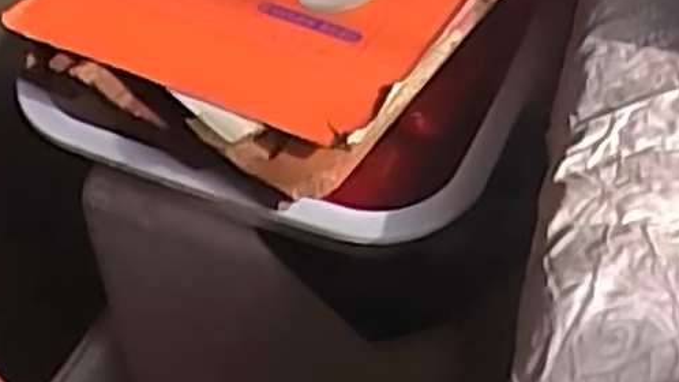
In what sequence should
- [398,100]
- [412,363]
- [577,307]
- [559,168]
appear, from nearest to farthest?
1. [577,307]
2. [559,168]
3. [398,100]
4. [412,363]

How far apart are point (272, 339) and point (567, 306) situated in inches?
10.27

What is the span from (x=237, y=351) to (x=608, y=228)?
29.8 centimetres

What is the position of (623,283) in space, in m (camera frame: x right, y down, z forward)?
(0.118, 0.038, 0.417)

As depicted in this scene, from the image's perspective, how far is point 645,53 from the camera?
512 mm

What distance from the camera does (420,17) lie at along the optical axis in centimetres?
54.9

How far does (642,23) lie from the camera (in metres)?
0.527

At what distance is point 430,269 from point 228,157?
0.140 m

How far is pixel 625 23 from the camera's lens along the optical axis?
53.1 centimetres

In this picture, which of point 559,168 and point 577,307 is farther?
point 559,168

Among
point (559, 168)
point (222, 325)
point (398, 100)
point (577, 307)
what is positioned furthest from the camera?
point (222, 325)

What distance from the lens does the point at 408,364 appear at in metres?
0.593

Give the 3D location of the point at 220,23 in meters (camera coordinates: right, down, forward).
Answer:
(-0.068, -0.095, 0.568)

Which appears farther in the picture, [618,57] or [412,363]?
[412,363]

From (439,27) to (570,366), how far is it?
0.221 m

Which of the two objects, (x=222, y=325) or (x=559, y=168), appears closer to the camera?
(x=559, y=168)

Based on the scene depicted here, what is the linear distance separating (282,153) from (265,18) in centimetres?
9.3

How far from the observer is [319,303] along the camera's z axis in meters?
0.588

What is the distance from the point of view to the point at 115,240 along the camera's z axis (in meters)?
0.679

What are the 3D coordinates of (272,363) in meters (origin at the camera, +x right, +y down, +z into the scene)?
(-0.043, 0.109, 0.644)

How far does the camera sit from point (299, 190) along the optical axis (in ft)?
1.684

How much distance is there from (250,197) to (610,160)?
0.602 feet

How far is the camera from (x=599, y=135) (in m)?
0.475
